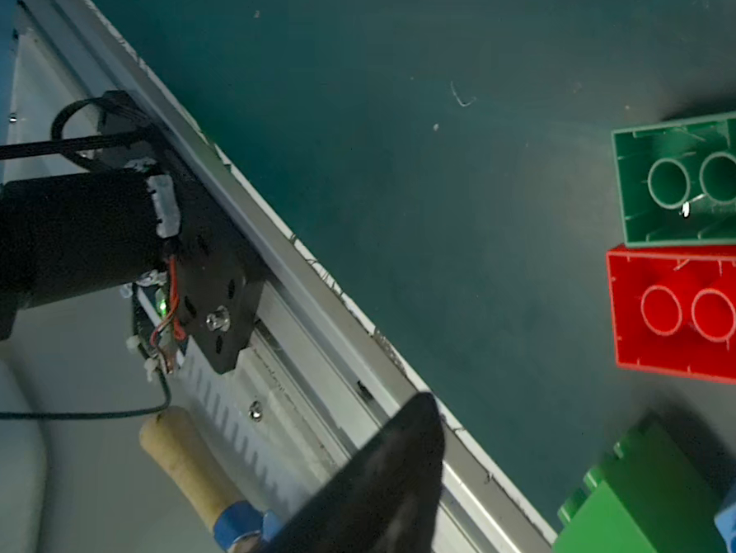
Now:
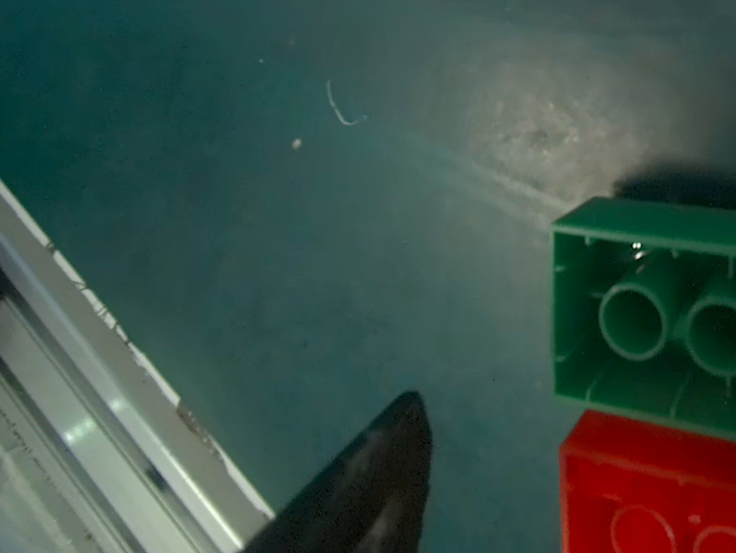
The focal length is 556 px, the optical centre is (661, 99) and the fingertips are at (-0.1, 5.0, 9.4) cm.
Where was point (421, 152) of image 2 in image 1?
[513, 116]
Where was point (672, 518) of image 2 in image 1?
[678, 290]
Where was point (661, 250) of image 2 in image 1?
[679, 129]
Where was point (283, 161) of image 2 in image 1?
[428, 141]
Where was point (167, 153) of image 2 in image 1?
[359, 154]
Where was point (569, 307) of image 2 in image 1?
[629, 183]
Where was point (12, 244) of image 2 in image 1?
[271, 243]
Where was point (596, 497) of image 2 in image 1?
[630, 282]
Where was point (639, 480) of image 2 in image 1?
[656, 264]
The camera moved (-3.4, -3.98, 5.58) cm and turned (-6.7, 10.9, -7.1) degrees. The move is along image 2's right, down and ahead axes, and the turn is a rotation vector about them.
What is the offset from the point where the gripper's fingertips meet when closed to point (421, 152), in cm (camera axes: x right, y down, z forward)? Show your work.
Same point in image 1: (513, 116)
Lens distortion: small
Without the rotation = (513, 116) rotated by (6.7, -10.9, 7.1) degrees = (394, 23)
Parallax in y = 23 - 152 = -129 px
Pixels from centre = 23 - 99 = -76 px
Depth = (focal length * move down - pixels from centre * move ahead) / parallax = (556 * (-3.98) - (-76) * 5.58) / (-129) = (-2212.88 - (-424.08)) / (-129) = -1788.8 / (-129) = 13.9 cm
Right of the camera = (x - centre x) * depth / focal length = (421 - 661) * 13.9 / 556 = -6.0 cm
Down from the camera = (y - centre y) * depth / focal length = (152 - 99) * 13.9 / 556 = 1.3 cm
Offset = (right, down, depth) - fingertips = (-6.0, 1.3, 13.9) - (-0.1, 5.0, 9.4) = (-5.9, -3.7, 4.5) cm
Is that point where the fingertips would close? no
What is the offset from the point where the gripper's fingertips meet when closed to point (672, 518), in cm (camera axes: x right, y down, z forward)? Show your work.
Same point in image 1: (678, 290)
Lens distortion: small
Without the rotation = (678, 290) rotated by (6.7, -10.9, 7.1) degrees = (553, 216)
Parallax in y = 216 - 518 = -302 px
Pixels from centre = 216 - 99 = 117 px
Depth = (focal length * move down - pixels from centre * move ahead) / parallax = (556 * (-3.98) - 117 * 5.58) / (-302) = (-2212.88 - 652.86) / (-302) = -2865.74 / (-302) = 9.5 cm
Right of the camera ~ 0.2 cm
Down from the camera ~ 6.7 cm
Offset = (right, down, depth) - fingertips = (0.2, 6.7, 9.5) - (-0.1, 5.0, 9.4) = (0.3, 1.7, 0.1) cm
Is that point where the fingertips would close? maybe
